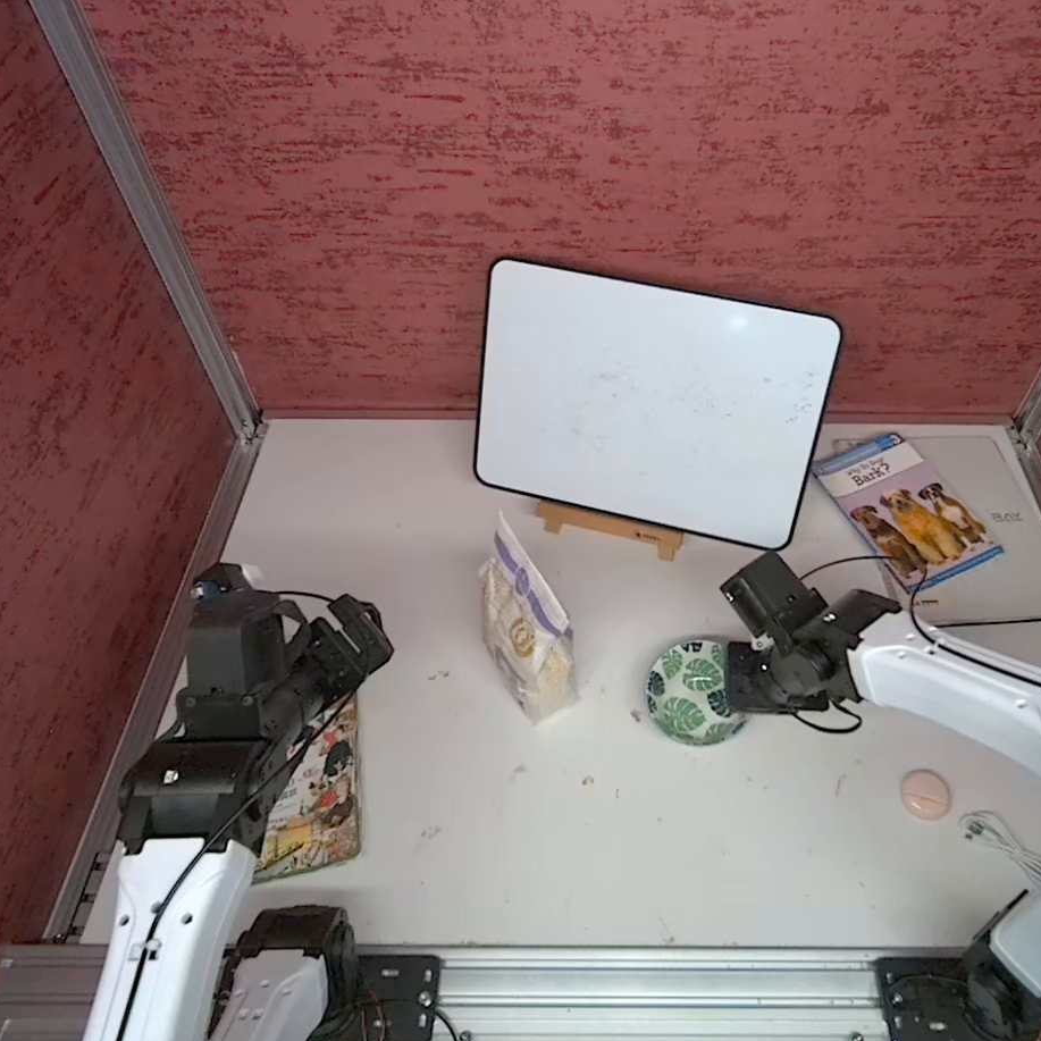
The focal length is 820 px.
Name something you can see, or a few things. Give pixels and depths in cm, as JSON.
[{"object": "pink round puff case", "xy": [928, 794], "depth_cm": 87.1}, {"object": "white board black frame", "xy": [701, 413], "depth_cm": 98.3}, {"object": "white coiled usb cable", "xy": [977, 824], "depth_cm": 84.9}, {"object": "wooden easel stand", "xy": [666, 542], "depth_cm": 104.2}]
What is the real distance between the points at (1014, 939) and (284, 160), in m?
1.055
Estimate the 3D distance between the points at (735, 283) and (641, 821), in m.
0.673
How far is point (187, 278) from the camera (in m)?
1.057
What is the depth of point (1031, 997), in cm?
63.4
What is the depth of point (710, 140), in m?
0.934
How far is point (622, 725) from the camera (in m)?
0.923
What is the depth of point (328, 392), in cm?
124.4
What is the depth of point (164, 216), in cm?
99.3
